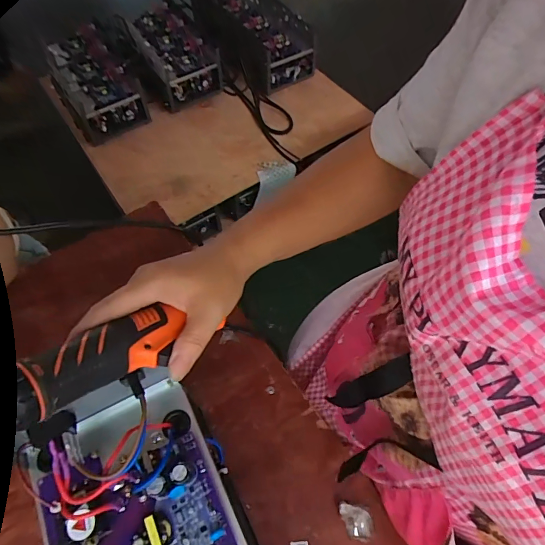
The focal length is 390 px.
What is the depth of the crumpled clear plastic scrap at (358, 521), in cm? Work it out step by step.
Opposite edges: (345, 501), (363, 541)
Actual size ≈ 5.0 cm
Size in the image = √((363 − 345)² + (541 − 501)²) = 44 px
Distance = focal length × actual size ÷ size in the image = 390 × 5.0 ÷ 44 = 44.3 cm
